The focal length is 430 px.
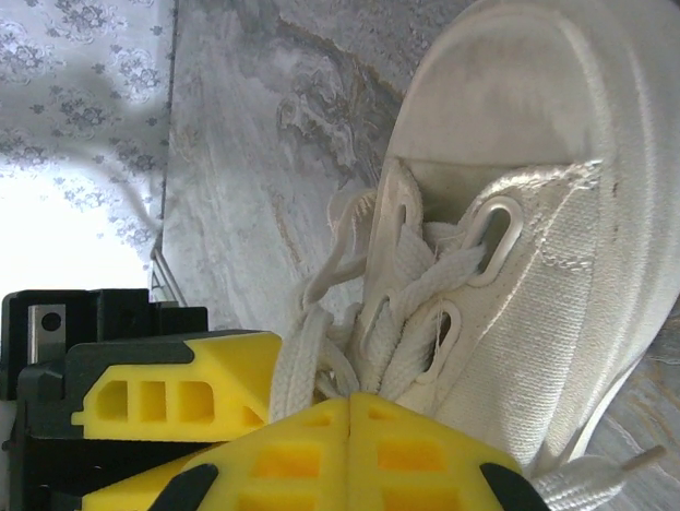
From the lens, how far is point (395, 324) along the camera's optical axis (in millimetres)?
122

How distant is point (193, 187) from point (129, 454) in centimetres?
38.6

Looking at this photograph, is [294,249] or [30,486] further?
[294,249]

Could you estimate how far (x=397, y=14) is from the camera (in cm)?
20.3

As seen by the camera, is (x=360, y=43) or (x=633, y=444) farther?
(x=360, y=43)

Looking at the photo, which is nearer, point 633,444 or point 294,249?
point 633,444

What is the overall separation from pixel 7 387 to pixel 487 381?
0.15m

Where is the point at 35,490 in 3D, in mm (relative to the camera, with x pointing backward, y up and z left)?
(-123, -68, 88)

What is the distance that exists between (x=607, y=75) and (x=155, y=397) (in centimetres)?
13.3

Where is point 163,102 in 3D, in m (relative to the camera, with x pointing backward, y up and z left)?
(-0.588, 0.212, 0.244)

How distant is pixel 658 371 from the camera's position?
0.403 feet

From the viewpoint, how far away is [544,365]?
10.2 cm

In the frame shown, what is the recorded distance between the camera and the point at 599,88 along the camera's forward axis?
0.293 feet

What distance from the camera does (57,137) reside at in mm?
541

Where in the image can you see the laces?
[430,288]

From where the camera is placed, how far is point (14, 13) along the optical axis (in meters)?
0.47

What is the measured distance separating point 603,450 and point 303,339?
108mm

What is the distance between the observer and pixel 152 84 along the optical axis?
0.57 meters
